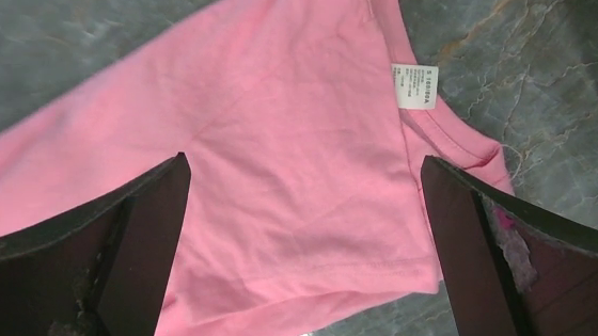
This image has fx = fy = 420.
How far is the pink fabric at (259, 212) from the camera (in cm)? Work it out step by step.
Physical size ~ 23.5 cm
Edges: (148, 42), (330, 321)
Size in pixels = sqrt((330 - 148)**2 + (321 - 42)**2) = 333 px
Depth = focal length * physical size / size in pixels = 420 * 23.5 / 333 = 29.6 cm
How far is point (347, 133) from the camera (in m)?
0.290
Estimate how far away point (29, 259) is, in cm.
6.6
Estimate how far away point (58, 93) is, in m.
0.332
